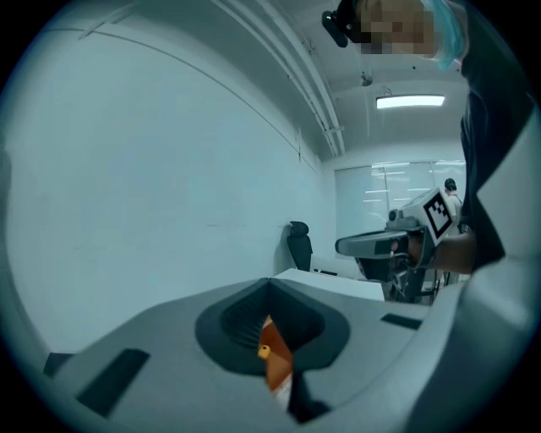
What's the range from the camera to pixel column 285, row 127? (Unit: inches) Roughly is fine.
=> 59 inches, roughly.
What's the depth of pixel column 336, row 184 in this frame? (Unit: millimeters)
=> That's 2686 millimeters.
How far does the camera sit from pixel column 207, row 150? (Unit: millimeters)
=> 681 millimeters or so.
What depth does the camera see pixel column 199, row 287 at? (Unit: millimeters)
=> That's 622 millimeters.
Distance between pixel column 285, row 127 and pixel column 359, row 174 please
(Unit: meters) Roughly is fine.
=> 2.01 meters or so.
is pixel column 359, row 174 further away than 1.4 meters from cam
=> yep
